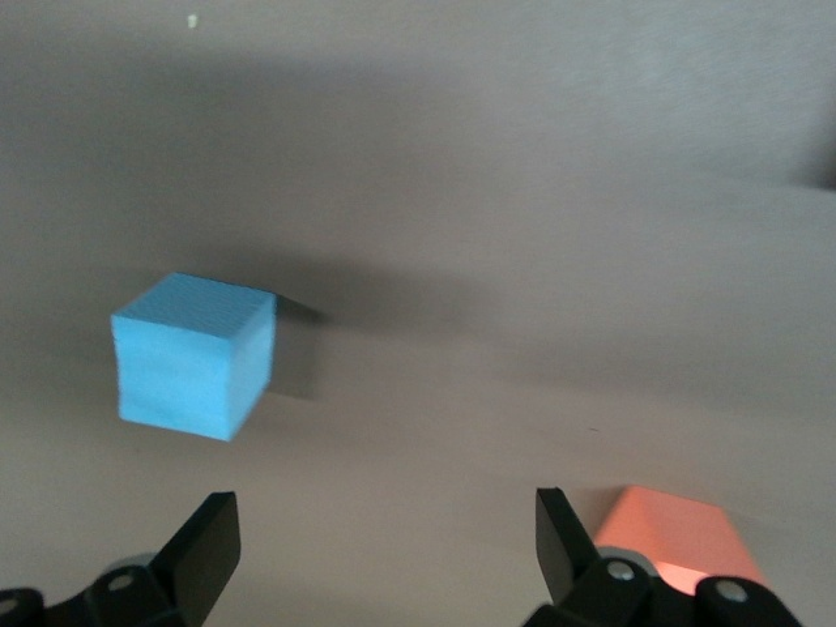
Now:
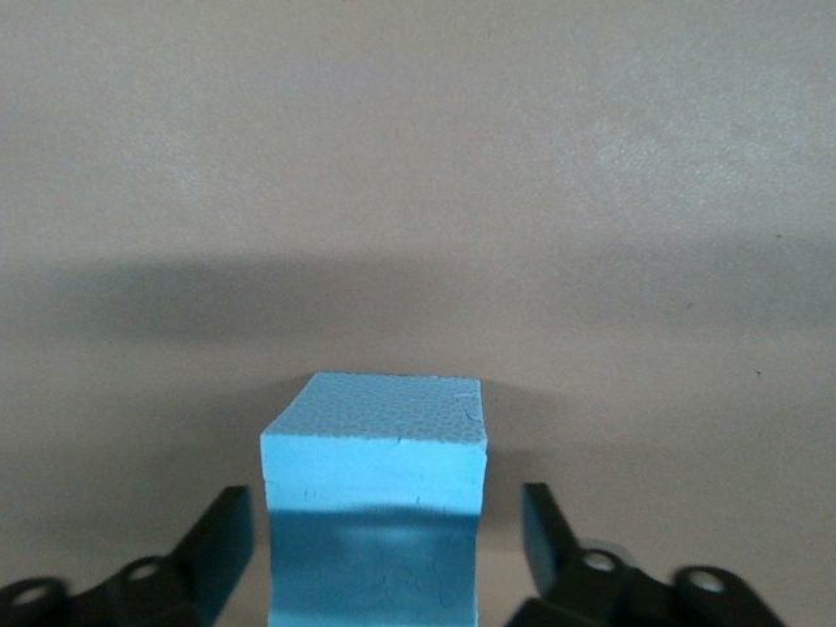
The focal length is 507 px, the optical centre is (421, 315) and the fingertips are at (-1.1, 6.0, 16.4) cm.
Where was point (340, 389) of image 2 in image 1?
[177, 288]
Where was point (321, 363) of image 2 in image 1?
[180, 262]
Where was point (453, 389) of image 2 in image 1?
[249, 300]
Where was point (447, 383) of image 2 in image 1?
[250, 294]
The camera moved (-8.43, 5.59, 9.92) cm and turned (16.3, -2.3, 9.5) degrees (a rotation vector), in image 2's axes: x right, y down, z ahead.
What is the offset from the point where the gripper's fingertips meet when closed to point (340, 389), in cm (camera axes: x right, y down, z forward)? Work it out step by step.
In image 1: (177, 288)
Lens distortion: small
With the camera's turn undone = (177, 288) rotated by (-16.3, 2.3, -9.5) degrees = (204, 473)
Parallax in x = 204 - 340 = -136 px
Pixels from centre = 204 - 421 = -217 px
Depth = (focal length * move right - pixels from centre * move ahead) / parallax = (507 * (-8.43) - (-217) * 9.92) / (-136) = (-4274.01 - (-2152.64)) / (-136) = -2121.37 / (-136) = 15.6 cm
Right of the camera = (x - centre x) * depth / focal length = (340 - 421) * 15.6 / 507 = -2.5 cm
Down from the camera = (y - centre y) * depth / focal length = (389 - 315) * 15.6 / 507 = 2.3 cm
From the fingertips = (right, down, depth) - fingertips = (-2.5, 2.3, 15.6) - (-1.1, 6.0, 16.4) = (-1.4, -3.7, -0.8) cm
Would closing now pinch that exact spot? no
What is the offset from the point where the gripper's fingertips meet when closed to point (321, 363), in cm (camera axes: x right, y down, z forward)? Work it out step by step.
In image 1: (180, 262)
Lens distortion: small
With the camera's turn undone = (180, 262) rotated by (-16.3, 2.3, -9.5) degrees = (206, 446)
Parallax in x = 206 - 321 = -115 px
Pixels from centre = 206 - 421 = -215 px
Depth = (focal length * move right - pixels from centre * move ahead) / parallax = (507 * (-8.43) - (-215) * 9.92) / (-115) = (-4274.01 - (-2132.8)) / (-115) = -2141.21 / (-115) = 18.6 cm
Right of the camera = (x - centre x) * depth / focal length = (321 - 421) * 18.6 / 507 = -3.7 cm
Down from the camera = (y - centre y) * depth / focal length = (363 - 315) * 18.6 / 507 = 1.8 cm
From the fingertips = (right, down, depth) - fingertips = (-3.7, 1.8, 18.6) - (-1.1, 6.0, 16.4) = (-2.6, -4.2, 2.2) cm
Would closing now pinch that exact spot? no
